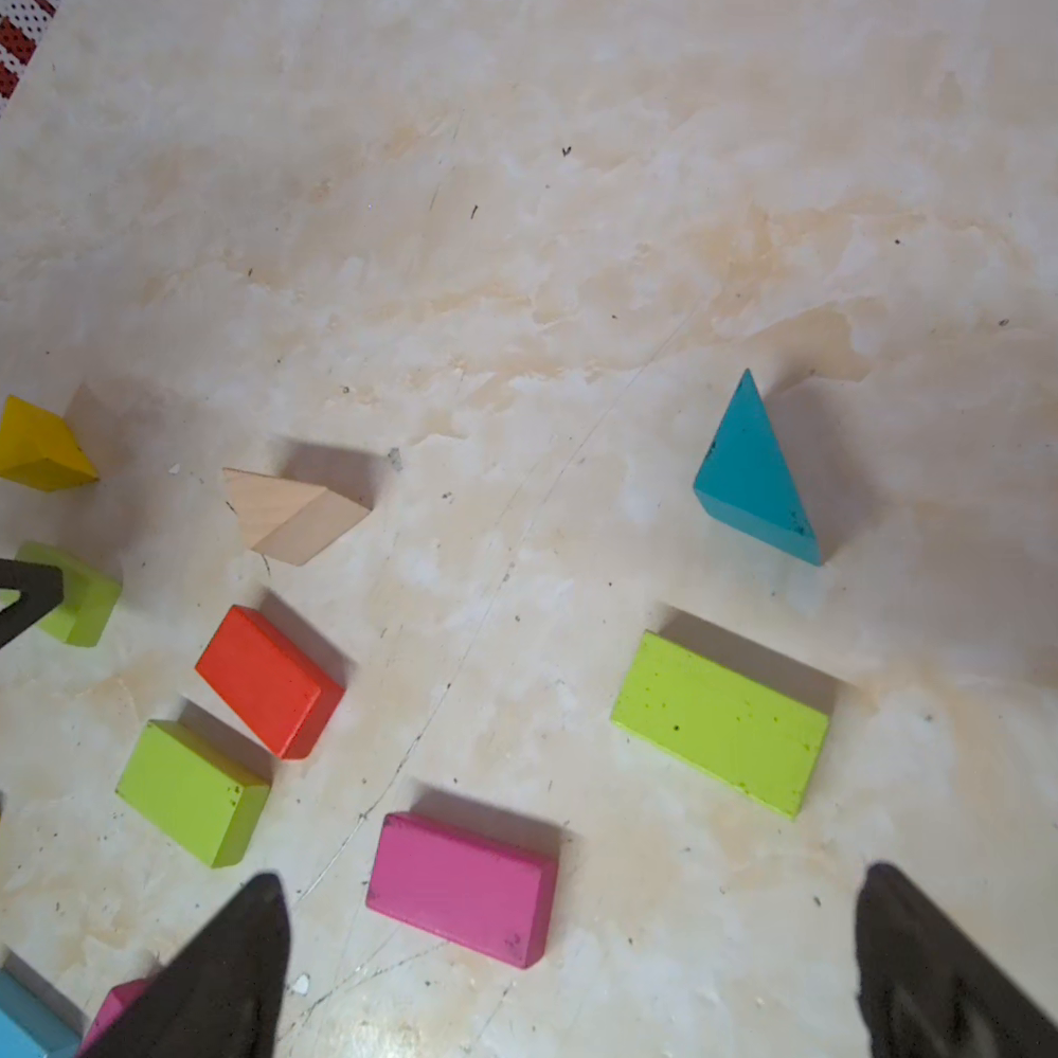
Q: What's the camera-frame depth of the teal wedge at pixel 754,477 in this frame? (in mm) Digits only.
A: 213
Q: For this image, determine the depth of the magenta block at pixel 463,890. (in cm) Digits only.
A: 22.6
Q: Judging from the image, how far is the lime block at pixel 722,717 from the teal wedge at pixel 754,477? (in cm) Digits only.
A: 6.7
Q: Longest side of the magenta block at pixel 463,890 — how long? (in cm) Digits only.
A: 6.2
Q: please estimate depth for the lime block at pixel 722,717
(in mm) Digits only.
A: 212
